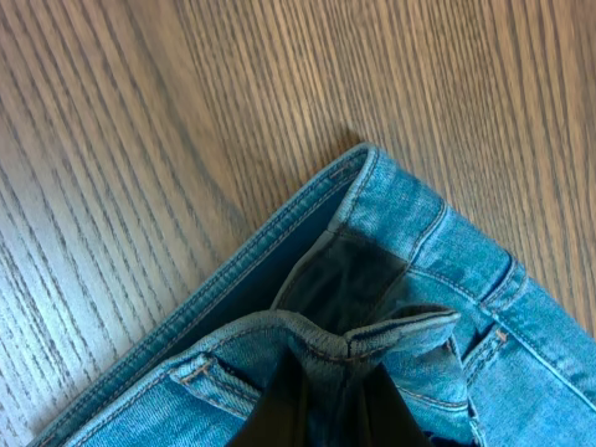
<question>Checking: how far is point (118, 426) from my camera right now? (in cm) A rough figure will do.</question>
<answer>The camera is 16 centimeters from point (118, 426).</answer>
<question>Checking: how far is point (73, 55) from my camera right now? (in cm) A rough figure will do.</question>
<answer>The camera is 15 centimeters from point (73, 55).</answer>
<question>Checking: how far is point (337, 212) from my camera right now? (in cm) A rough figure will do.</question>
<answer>The camera is 16 centimeters from point (337, 212).</answer>
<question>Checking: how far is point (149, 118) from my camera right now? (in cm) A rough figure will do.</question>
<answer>The camera is 16 centimeters from point (149, 118).</answer>
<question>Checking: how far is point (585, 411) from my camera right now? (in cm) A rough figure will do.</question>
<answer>The camera is 20 centimeters from point (585, 411).</answer>
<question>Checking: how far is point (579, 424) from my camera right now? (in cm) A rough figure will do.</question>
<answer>The camera is 20 centimeters from point (579, 424).</answer>
